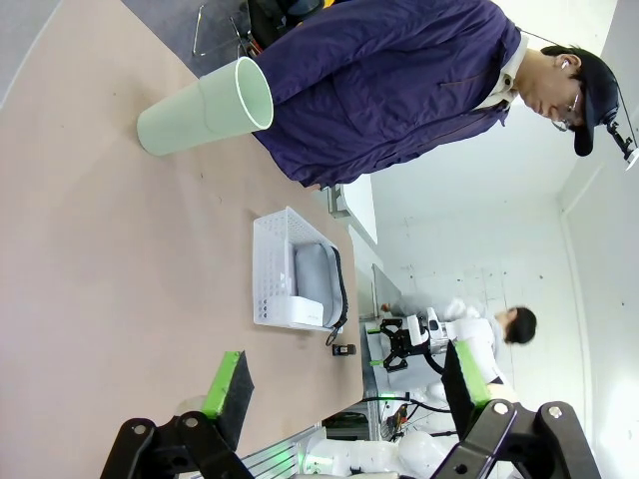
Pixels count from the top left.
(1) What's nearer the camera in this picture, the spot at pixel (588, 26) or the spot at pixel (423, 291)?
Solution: the spot at pixel (588, 26)
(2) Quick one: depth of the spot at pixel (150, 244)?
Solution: around 1.3 feet
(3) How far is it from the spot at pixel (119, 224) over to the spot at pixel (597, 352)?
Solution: around 11.4 feet
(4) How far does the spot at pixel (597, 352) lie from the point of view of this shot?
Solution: around 8.1 feet
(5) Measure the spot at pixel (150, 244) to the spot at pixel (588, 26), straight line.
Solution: around 9.6 feet
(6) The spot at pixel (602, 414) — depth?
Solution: around 7.3 feet
